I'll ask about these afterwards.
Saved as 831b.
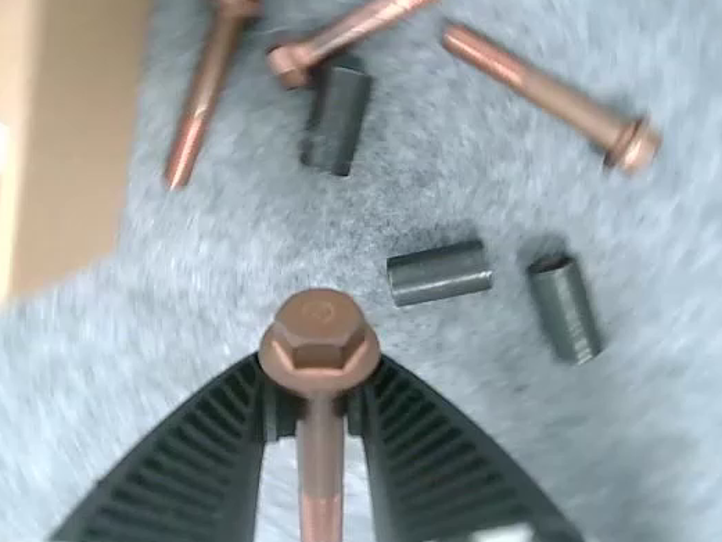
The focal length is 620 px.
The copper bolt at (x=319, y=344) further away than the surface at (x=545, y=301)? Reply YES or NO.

NO

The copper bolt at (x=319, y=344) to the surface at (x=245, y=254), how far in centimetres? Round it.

roughly 13 centimetres

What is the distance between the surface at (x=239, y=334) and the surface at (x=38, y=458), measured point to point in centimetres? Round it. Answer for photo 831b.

roughly 11 centimetres

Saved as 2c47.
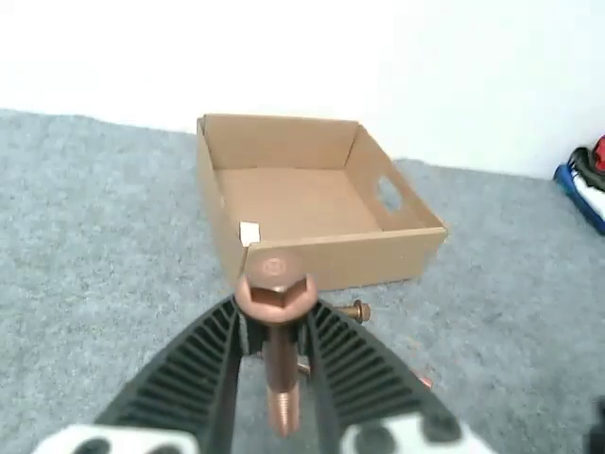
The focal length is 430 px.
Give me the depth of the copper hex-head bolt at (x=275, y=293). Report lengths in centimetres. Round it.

roughly 11 centimetres

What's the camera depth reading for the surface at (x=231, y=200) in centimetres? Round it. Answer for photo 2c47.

roughly 44 centimetres

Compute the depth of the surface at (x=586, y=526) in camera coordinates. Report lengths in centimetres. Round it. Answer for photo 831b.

roughly 25 centimetres

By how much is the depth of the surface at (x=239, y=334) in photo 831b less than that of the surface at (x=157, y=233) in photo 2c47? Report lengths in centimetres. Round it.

14 centimetres

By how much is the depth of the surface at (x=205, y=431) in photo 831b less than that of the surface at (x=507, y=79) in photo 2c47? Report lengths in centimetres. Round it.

45 centimetres

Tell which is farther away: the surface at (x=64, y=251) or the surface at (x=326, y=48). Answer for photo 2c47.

the surface at (x=326, y=48)

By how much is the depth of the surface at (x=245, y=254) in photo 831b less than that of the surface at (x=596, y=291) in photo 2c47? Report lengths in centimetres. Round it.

26 centimetres

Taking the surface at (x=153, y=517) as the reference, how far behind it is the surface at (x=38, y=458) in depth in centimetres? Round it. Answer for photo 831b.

roughly 19 centimetres

